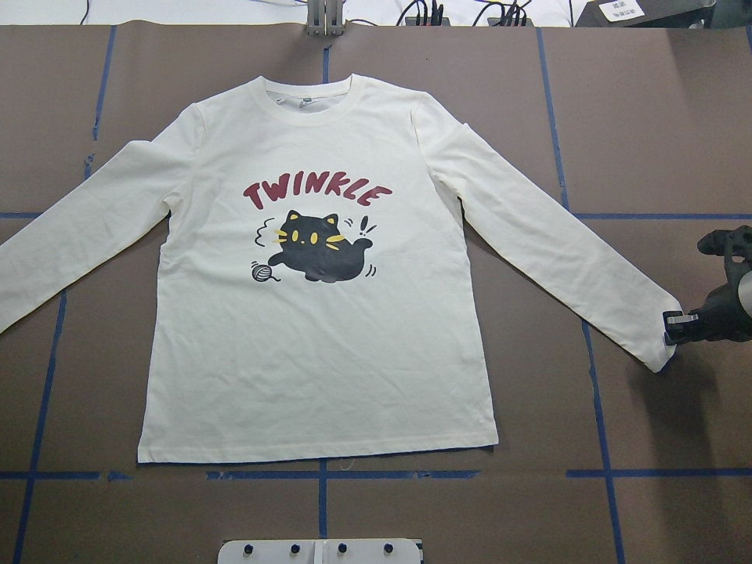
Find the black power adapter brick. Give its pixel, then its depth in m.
(675, 13), 1.123 m
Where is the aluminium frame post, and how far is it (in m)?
(325, 18), 0.990 m
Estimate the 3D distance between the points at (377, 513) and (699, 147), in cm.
82.3
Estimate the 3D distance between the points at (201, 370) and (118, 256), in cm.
23.2
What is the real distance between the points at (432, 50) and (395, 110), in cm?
15.9
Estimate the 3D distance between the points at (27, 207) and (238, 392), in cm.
47.4
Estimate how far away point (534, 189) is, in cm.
92.2
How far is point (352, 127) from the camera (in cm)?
96.0
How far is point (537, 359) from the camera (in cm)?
82.2
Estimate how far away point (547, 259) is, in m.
0.88
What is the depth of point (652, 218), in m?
0.90
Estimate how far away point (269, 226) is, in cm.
89.2
